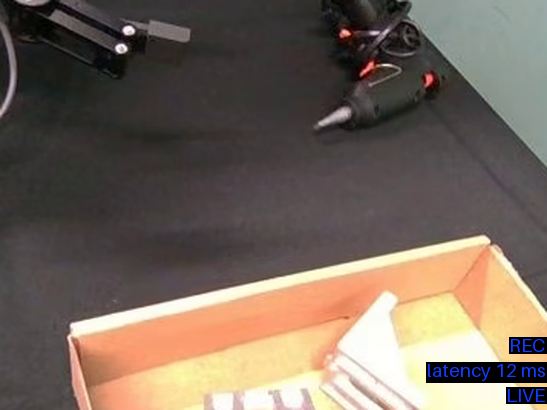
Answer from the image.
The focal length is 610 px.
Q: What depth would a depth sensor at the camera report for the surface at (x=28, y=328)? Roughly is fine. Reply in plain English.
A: Close to 25 centimetres.
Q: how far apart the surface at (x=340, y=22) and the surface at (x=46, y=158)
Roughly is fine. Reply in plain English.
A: Approximately 25 centimetres.
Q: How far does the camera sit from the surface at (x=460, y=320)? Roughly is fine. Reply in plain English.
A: It's roughly 31 centimetres from the lens.
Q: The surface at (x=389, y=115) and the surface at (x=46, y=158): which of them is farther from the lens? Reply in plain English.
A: The surface at (x=389, y=115) is the farther one.
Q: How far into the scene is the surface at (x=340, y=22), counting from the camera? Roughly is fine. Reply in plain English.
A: The depth is 46 centimetres.
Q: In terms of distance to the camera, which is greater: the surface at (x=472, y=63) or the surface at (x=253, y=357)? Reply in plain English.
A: The surface at (x=472, y=63) is more distant.
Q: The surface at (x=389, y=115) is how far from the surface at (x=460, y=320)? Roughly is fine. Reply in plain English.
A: Roughly 16 centimetres.
